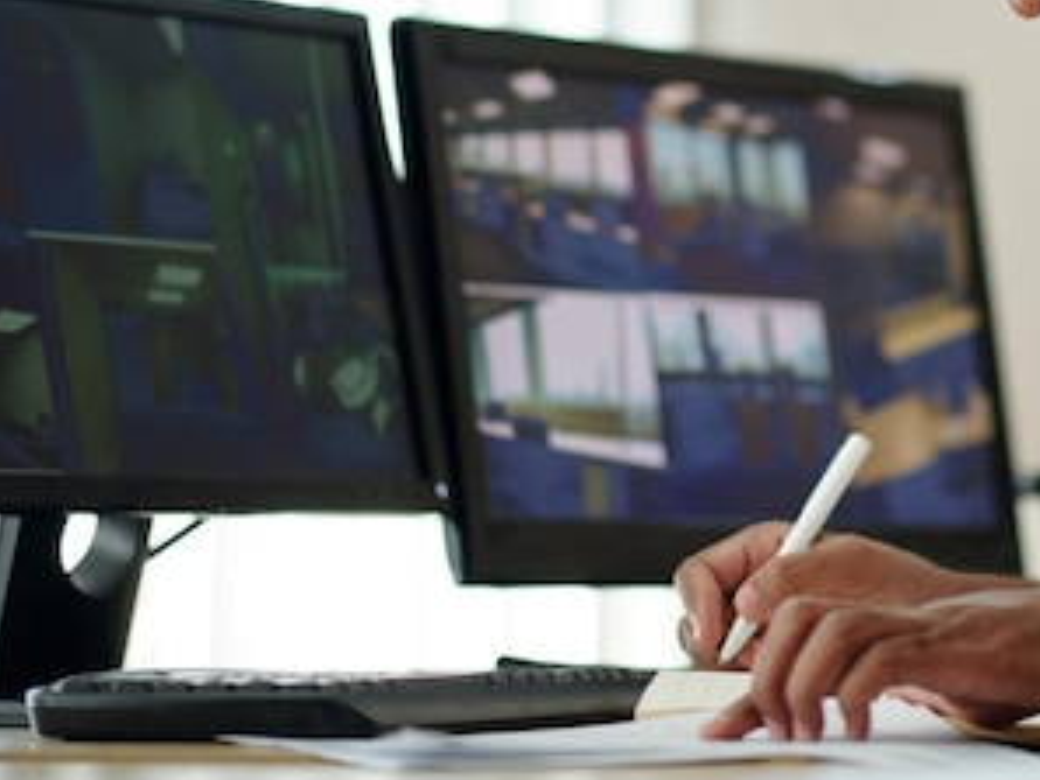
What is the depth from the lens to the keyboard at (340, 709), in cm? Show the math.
Edge pixels: (27, 709), (642, 697)
Actual span across the view ≈ 28.4 cm
Span in pixels = √((642 − 27)² + (709 − 697)²) = 615 px
Focal length ≈ 4970 px
Distance from the camera = focal length × actual span / span in pixels = 4970 × 28.4 / 615 = 229.5 cm
